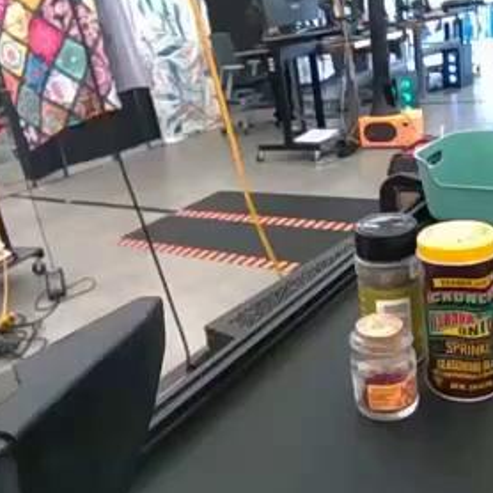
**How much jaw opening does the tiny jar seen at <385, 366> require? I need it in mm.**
40

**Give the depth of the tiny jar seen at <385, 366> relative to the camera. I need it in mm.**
351

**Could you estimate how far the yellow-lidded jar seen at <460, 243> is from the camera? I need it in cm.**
34.3

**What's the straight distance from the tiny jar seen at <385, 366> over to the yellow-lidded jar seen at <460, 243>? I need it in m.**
0.087

